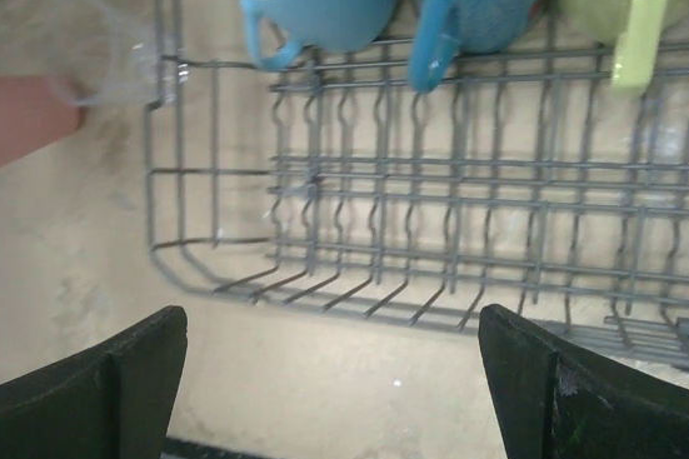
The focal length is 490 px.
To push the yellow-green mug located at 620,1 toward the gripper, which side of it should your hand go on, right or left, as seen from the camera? right
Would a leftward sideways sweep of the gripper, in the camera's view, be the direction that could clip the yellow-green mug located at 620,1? no
